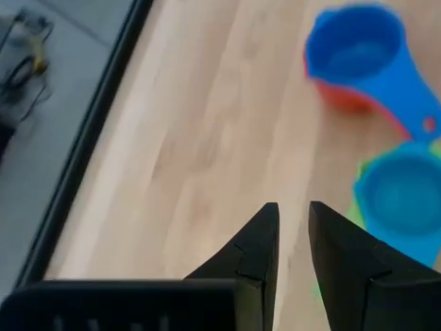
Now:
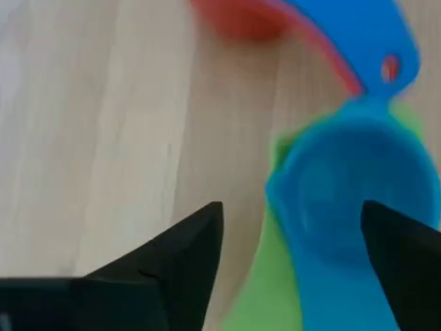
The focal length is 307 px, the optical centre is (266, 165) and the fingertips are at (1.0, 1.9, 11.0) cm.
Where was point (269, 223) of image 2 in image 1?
[355, 208]
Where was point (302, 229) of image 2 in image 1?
[376, 212]
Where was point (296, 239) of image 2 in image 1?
[371, 217]
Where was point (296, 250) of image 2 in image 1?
[371, 222]
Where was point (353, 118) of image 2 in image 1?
[405, 152]
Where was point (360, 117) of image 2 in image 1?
[409, 152]
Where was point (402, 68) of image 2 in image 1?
[437, 123]
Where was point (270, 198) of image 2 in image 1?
[354, 194]
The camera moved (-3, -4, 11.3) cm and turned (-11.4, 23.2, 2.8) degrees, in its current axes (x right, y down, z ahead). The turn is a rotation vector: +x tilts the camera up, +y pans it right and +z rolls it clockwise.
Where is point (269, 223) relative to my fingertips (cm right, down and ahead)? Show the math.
In image 1: (355, 208)
Lens distortion: small
Without the rotation = (355, 208) rotated by (11.4, -23.2, -2.8) degrees = (228, 144)
Parallax in y = 144 - 223 = -79 px
Pixels from centre = 144 - 165 = -21 px
Depth = (focal length * move down - pixels from centre * move ahead) / parallax = (307 * (-4) - (-21) * 11.3) / (-79) = (-1228 - (-237.3)) / (-79) = -990.7 / (-79) = 12.5 cm
Right of the camera = (x - centre x) * depth / focal length = (269 - 266) * 12.5 / 307 = 0.1 cm
Down from the camera = (y - centre y) * depth / focal length = (223 - 165) * 12.5 / 307 = 2.4 cm
Offset = (right, down, depth) - fingertips = (0.1, 2.4, 12.5) - (1.0, 1.9, 11.0) = (-0.9, 0.5, 1.5) cm
Between the fingers? maybe
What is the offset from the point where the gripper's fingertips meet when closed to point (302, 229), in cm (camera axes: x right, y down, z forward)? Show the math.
In image 1: (376, 212)
Lens distortion: small
Without the rotation = (376, 212) rotated by (11.4, -23.2, -2.8) degrees = (247, 147)
Parallax in y = 147 - 229 = -82 px
Pixels from centre = 147 - 165 = -18 px
Depth = (focal length * move down - pixels from centre * move ahead) / parallax = (307 * (-4) - (-18) * 11.3) / (-82) = (-1228 - (-203.4)) / (-82) = -1024.6 / (-82) = 12.5 cm
Right of the camera = (x - centre x) * depth / focal length = (302 - 266) * 12.5 / 307 = 1.5 cm
Down from the camera = (y - centre y) * depth / focal length = (229 - 165) * 12.5 / 307 = 2.6 cm
Offset = (right, down, depth) - fingertips = (1.5, 2.6, 12.5) - (1.0, 1.9, 11.0) = (0.5, 0.7, 1.5) cm
Between the fingers? maybe
